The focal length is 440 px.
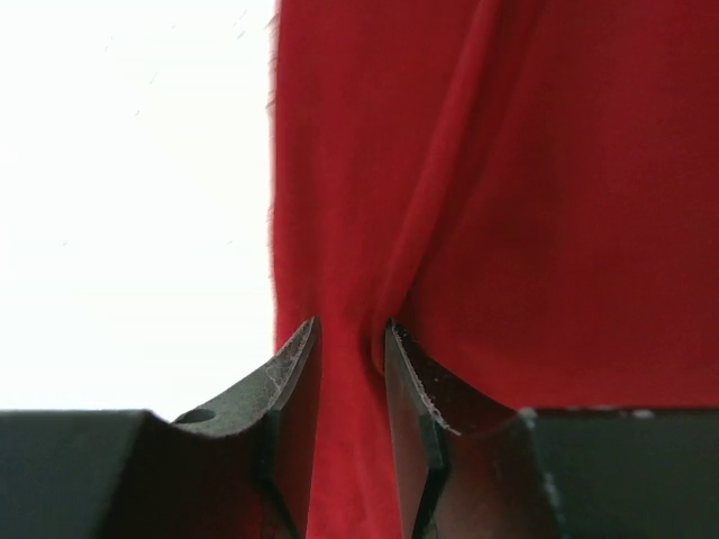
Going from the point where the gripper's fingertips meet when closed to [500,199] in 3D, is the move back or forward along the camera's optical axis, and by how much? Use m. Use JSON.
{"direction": "back", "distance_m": 0.018}

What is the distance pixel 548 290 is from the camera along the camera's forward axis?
13.2cm

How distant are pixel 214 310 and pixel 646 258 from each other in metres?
0.165

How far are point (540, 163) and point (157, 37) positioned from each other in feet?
0.492

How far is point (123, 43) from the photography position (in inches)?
6.90

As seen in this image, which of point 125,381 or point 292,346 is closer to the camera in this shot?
point 292,346

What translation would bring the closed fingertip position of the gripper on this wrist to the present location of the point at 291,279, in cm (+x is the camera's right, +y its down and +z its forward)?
(-2.3, -1.8, 1.8)

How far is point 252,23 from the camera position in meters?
0.155

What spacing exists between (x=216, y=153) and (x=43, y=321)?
0.157 metres

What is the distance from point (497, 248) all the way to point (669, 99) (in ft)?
0.189

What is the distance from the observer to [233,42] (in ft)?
0.522

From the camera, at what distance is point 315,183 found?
0.152 m

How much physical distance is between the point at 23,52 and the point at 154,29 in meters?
0.075

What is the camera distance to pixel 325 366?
167 millimetres

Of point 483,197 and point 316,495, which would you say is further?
point 316,495

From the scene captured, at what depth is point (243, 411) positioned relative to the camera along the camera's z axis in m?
0.076

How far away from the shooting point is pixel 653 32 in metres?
0.110

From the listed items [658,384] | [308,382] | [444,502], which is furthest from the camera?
[658,384]

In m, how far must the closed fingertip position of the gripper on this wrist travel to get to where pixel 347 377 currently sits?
0.024

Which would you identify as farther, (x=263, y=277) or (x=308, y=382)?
(x=263, y=277)

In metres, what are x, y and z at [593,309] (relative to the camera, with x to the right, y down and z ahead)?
(0.070, 0.011, 0.129)

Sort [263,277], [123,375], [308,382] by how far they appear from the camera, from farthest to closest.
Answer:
[123,375], [263,277], [308,382]

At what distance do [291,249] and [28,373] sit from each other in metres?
0.211

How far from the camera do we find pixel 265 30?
153 millimetres

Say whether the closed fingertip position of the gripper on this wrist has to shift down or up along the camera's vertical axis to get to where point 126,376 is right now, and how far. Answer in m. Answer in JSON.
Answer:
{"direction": "down", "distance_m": 0.035}

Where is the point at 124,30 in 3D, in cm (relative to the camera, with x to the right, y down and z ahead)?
(-9.3, -9.6, 17.4)

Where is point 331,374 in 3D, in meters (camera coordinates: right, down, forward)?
(-0.010, 0.040, 0.167)
